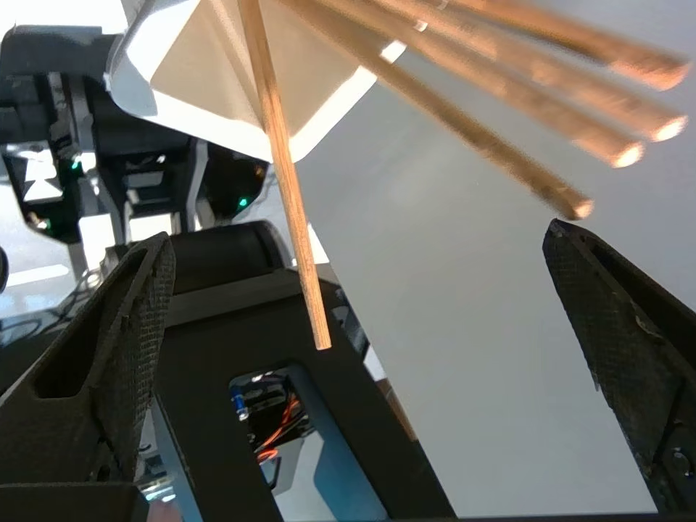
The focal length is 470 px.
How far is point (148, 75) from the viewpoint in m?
0.13

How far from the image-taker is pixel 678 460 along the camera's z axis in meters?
0.08

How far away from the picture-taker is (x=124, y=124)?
554 mm

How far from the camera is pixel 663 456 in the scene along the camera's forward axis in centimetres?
8.3

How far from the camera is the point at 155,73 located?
0.421ft

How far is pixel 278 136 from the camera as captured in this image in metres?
0.16

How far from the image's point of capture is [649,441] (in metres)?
0.09

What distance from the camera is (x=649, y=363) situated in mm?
84
